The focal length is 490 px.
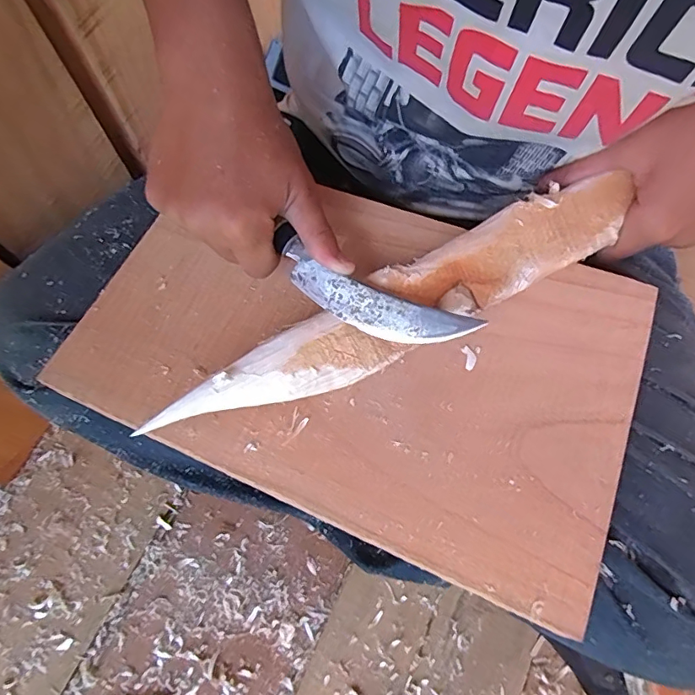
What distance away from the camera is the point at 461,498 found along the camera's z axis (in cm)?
25.8

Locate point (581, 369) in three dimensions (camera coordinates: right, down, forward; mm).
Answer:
(136, 13, 286)

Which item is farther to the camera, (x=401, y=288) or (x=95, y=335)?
(x=95, y=335)

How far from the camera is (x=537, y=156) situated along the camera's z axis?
0.31m

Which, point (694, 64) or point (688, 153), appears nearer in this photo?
point (694, 64)

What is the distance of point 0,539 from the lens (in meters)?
0.47

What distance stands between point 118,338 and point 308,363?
0.13m

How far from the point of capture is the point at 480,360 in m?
0.29

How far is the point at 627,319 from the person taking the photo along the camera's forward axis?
0.974ft

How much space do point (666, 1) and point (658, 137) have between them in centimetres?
9.3

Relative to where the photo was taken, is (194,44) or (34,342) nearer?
(194,44)

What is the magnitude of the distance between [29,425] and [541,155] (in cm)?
50.5

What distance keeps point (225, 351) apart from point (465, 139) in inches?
7.93

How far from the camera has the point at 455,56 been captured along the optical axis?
26.9 centimetres

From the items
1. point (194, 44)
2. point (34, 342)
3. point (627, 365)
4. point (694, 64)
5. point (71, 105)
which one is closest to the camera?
point (694, 64)

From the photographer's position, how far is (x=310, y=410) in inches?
11.12

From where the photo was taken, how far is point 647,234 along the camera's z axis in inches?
11.83

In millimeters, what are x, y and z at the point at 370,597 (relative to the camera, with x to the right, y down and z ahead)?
(21, 230, 452)

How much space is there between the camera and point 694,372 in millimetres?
310

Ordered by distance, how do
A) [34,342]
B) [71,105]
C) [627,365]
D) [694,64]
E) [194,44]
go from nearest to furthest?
[694,64]
[194,44]
[627,365]
[34,342]
[71,105]

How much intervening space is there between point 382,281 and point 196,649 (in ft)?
1.25

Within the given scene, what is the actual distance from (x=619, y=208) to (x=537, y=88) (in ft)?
0.32

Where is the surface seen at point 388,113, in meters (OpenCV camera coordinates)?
(0.027, -0.155, 0.326)
